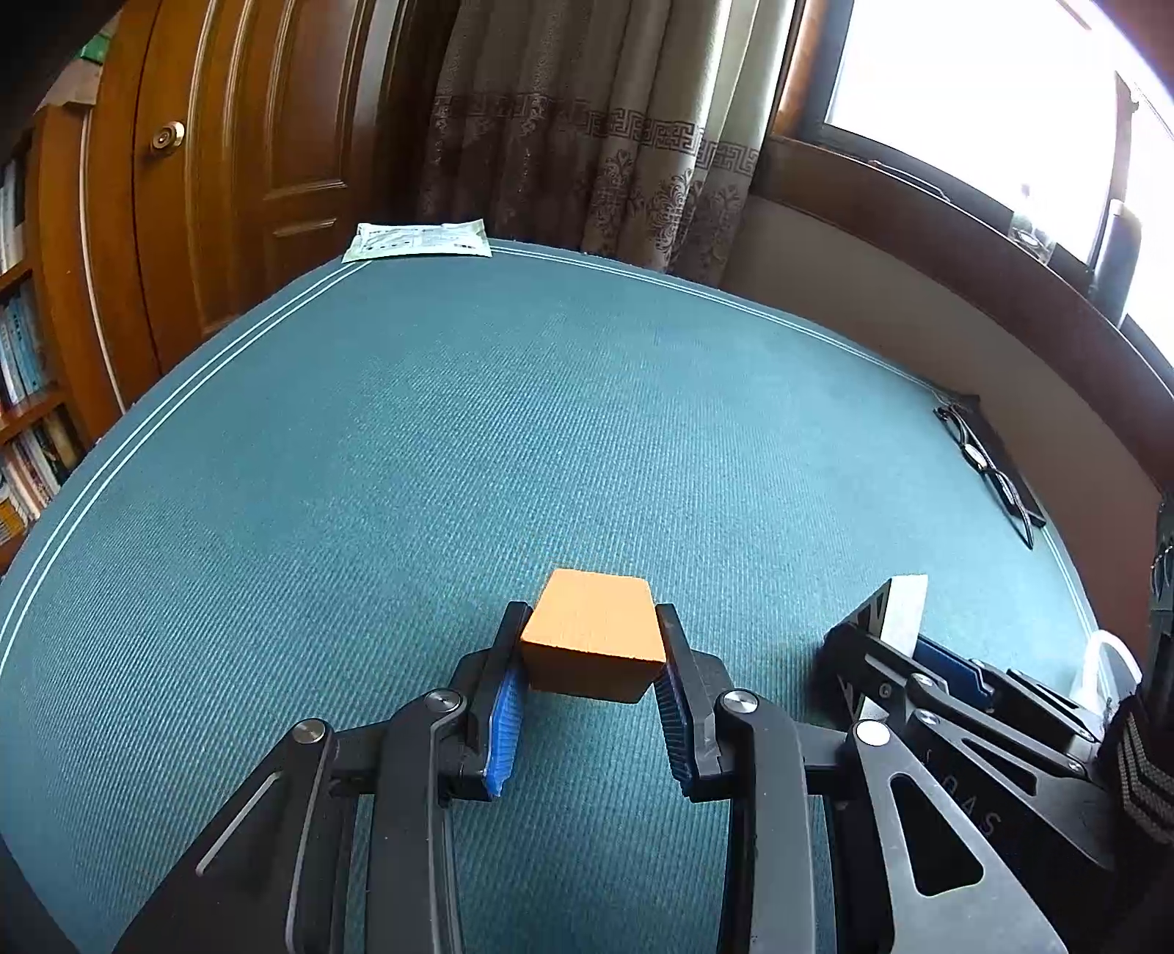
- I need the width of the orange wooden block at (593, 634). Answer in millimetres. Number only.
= 30
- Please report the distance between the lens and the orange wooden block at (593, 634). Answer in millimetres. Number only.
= 94
